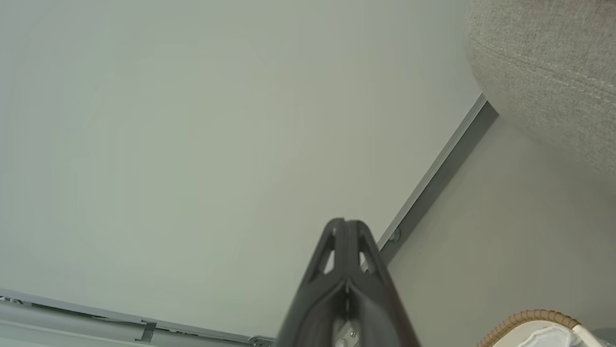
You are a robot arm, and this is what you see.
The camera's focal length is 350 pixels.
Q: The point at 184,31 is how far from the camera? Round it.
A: Depth: 56 cm.
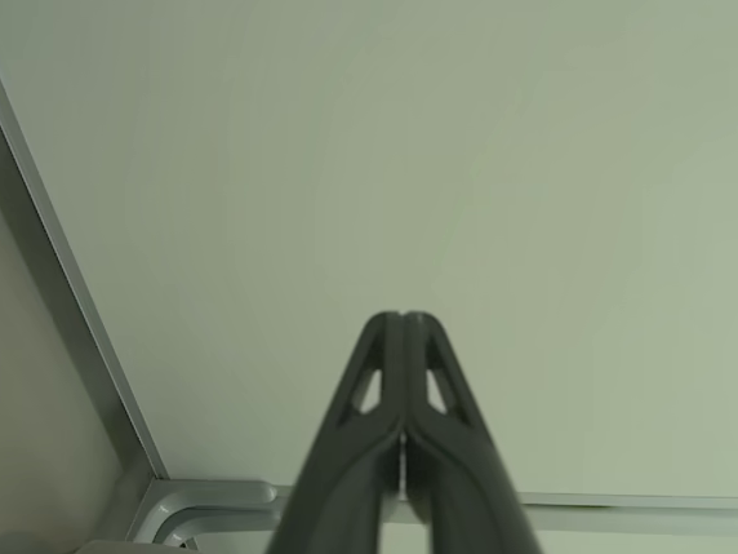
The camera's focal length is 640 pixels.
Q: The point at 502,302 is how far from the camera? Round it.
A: Depth: 67 cm.
